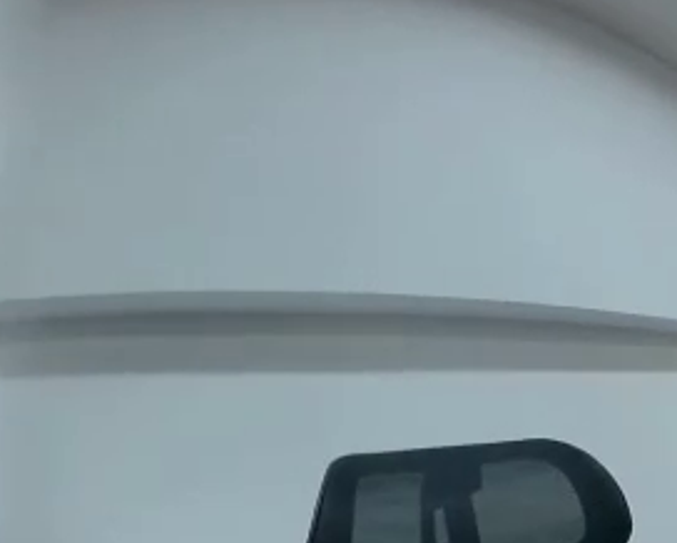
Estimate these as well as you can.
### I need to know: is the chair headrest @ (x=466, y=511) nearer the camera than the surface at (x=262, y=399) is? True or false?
true

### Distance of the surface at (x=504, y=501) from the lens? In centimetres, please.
31.8 centimetres or so.

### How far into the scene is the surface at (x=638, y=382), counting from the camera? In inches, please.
It's 37.6 inches away.

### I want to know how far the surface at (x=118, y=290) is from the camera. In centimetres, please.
About 77.4 centimetres from the camera.

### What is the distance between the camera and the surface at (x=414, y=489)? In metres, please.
Maybe 0.336 metres.

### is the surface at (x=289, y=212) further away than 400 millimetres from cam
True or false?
true

